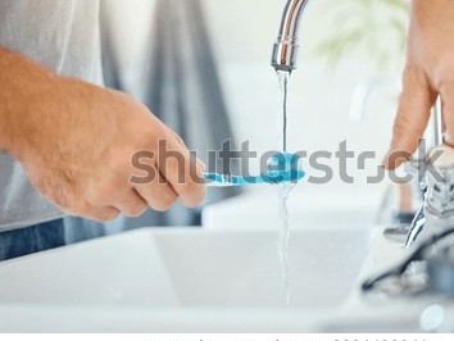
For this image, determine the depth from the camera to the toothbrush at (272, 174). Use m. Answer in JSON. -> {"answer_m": 0.761}
